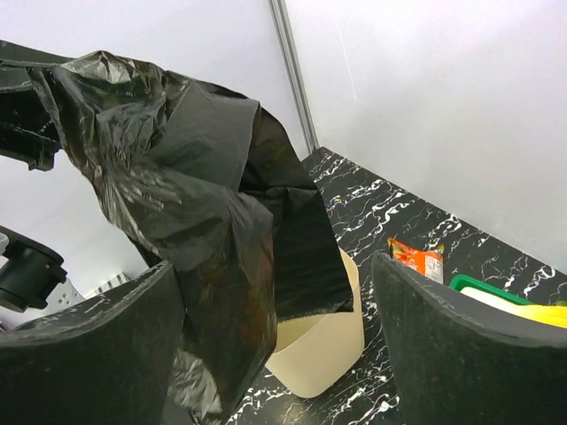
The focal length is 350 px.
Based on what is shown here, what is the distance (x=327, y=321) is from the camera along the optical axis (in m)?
0.500

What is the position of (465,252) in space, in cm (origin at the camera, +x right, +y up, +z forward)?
(40.5, -8.3, 78.2)

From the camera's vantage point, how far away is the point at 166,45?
2.589ft

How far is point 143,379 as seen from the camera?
9.6 cm

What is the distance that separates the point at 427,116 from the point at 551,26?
0.909 ft

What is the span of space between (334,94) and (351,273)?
594 millimetres

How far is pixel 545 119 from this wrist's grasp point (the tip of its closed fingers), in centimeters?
59.9

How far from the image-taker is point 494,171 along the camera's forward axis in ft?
2.239

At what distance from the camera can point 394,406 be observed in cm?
61.4

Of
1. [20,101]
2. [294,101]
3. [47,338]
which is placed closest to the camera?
[47,338]

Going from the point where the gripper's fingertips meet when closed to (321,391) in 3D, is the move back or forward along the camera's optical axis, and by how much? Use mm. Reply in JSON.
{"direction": "forward", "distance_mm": 496}

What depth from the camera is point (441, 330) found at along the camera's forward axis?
0.273ft

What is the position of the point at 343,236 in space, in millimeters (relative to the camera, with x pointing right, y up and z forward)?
(146, -53, 902)

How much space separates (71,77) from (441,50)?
61.1 cm

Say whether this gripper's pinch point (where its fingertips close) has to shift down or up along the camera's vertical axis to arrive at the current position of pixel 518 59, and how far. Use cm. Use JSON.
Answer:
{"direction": "up", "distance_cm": 25.9}

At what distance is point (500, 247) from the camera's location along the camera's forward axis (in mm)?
768

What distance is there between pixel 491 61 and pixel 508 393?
2.105ft

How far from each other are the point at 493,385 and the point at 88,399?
7.9 centimetres

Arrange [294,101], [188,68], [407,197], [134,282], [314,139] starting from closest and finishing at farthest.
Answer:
1. [134,282]
2. [188,68]
3. [407,197]
4. [294,101]
5. [314,139]

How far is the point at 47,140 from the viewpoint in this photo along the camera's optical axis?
251 mm

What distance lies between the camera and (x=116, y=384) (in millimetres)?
81

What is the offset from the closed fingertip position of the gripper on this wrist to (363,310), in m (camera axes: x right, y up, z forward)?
(0.168, -0.185, 0.602)

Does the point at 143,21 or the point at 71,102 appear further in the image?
the point at 143,21

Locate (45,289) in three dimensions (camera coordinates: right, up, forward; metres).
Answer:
(-0.356, -0.109, 0.506)

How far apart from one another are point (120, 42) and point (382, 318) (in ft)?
2.718

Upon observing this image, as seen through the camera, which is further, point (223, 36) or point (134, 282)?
point (223, 36)

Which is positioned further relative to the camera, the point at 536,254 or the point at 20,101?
the point at 536,254
